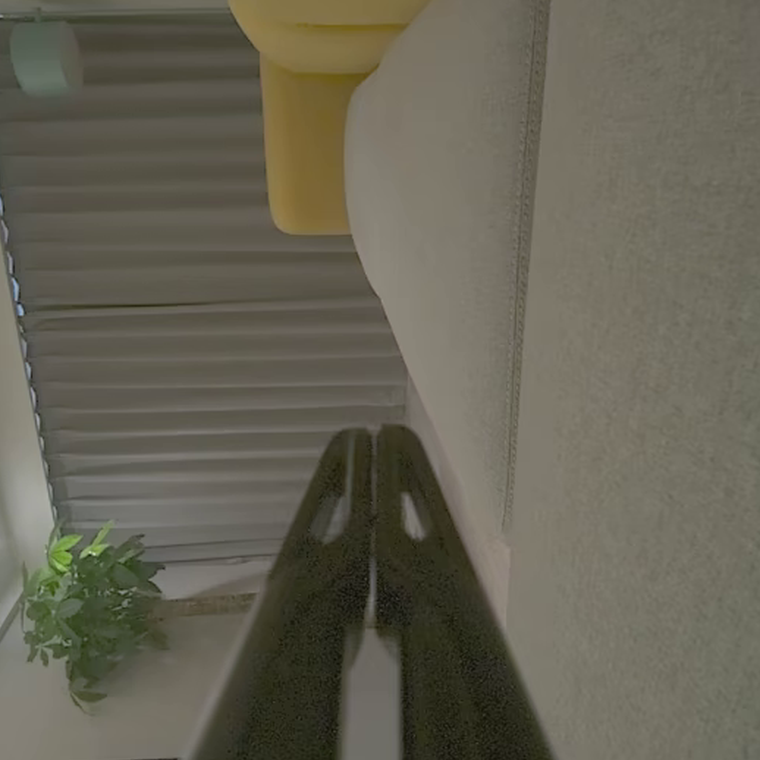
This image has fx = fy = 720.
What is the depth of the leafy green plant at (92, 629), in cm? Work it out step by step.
Physical size ≈ 75.3 cm
Edges: (87, 537), (97, 699)
Size in the image = sqrt((97 - 87)^2 + (699 - 537)^2) = 162 px
Distance = focal length * physical size / size in the image = 720 * 75.3 / 162 = 334.7 cm
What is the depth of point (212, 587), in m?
3.94
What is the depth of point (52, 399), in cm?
393.7
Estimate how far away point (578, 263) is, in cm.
30.3
